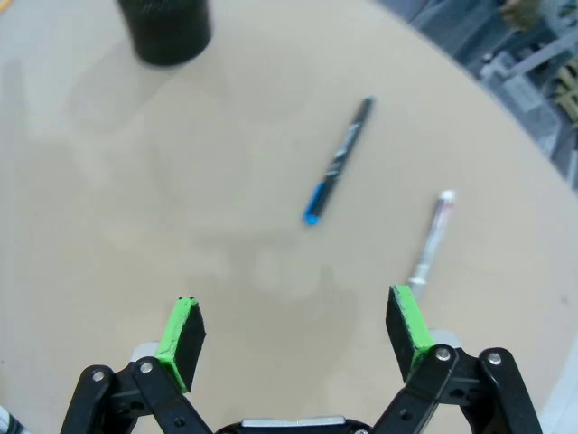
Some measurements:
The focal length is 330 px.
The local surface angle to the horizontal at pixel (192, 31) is 88°.
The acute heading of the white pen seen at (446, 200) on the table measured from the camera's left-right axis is 65°.
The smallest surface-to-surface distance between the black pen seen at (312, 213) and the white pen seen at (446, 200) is 10 cm.
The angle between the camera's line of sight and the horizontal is 79°.
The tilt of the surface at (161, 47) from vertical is 3°.
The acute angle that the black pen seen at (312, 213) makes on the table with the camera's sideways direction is 63°.
